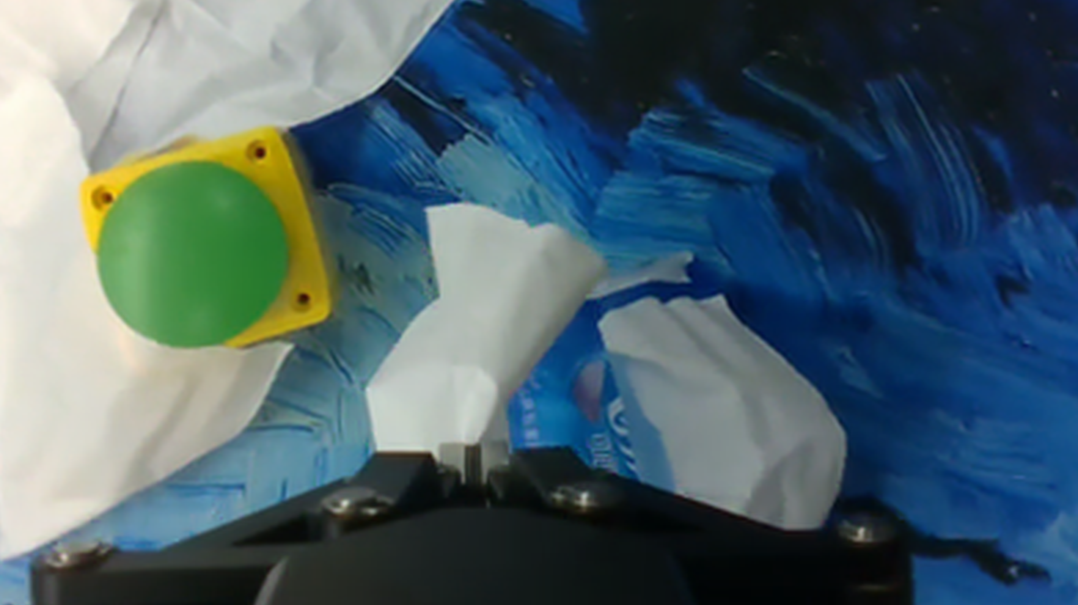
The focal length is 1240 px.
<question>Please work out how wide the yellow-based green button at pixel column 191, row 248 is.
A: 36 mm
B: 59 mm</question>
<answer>B</answer>
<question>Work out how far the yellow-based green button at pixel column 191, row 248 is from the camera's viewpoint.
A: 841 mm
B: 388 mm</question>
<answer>B</answer>
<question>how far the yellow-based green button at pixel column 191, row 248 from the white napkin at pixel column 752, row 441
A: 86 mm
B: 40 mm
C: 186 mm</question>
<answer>C</answer>
